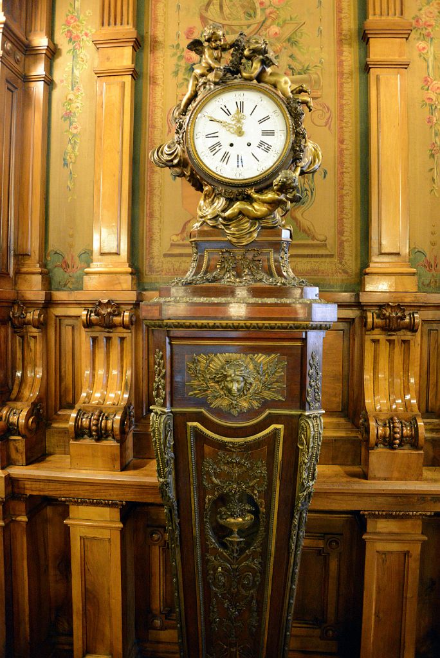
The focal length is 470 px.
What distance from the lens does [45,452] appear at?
230cm

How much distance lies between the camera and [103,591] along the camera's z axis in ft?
6.75

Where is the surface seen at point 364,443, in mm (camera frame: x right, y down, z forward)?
(618, 491, 2023)

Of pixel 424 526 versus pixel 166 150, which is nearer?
pixel 166 150

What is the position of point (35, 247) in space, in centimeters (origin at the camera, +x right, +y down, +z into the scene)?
(-88, -39, 226)

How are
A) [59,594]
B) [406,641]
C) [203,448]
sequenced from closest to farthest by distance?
1. [203,448]
2. [406,641]
3. [59,594]

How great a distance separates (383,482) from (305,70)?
1.86 m

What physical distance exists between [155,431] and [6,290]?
1129mm

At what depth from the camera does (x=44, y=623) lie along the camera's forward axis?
2.25m

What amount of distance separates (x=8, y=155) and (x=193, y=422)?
1590 millimetres

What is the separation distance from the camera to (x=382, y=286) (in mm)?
2074

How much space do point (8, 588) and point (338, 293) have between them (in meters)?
1.98

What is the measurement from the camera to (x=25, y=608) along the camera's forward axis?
2141 mm

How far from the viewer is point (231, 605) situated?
160cm

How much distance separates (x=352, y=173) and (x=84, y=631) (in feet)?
7.76

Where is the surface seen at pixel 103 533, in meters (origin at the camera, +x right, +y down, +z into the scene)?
(-0.50, 0.88, 2.05)

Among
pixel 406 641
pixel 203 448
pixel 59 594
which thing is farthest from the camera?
pixel 59 594

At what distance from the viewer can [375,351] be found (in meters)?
2.06

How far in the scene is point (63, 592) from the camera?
229 cm

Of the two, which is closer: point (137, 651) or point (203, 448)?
point (203, 448)

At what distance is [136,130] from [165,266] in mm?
666

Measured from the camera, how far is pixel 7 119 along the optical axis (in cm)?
219

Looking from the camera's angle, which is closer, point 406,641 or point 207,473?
point 207,473
